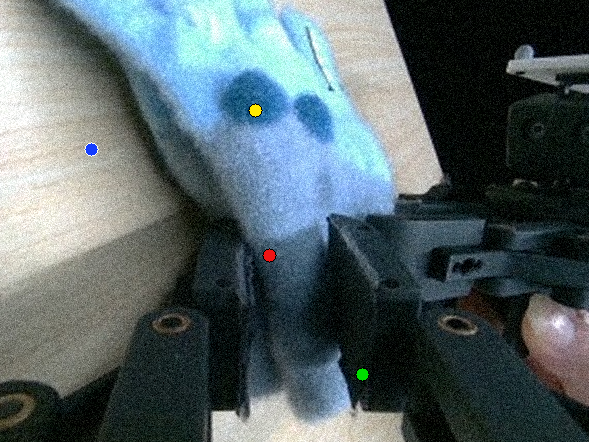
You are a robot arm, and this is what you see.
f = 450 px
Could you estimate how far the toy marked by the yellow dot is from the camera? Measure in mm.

83 mm

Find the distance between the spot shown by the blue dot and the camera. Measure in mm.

89 mm

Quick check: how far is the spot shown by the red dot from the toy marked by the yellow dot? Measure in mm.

27 mm

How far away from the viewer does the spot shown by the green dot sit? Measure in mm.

69 mm

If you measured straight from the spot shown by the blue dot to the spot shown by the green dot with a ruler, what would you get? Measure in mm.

67 mm

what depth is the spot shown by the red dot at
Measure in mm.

81 mm

